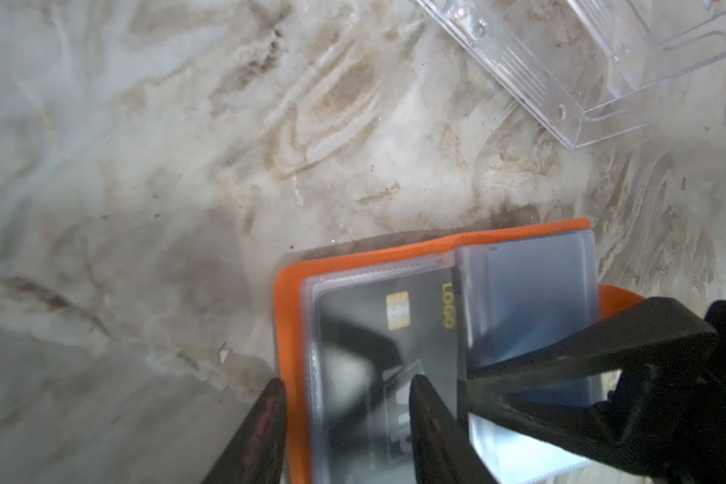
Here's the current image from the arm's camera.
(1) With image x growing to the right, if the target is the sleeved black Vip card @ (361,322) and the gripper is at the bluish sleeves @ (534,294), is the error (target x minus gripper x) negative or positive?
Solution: negative
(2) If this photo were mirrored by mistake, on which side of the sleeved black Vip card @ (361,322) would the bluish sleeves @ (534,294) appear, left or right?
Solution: left
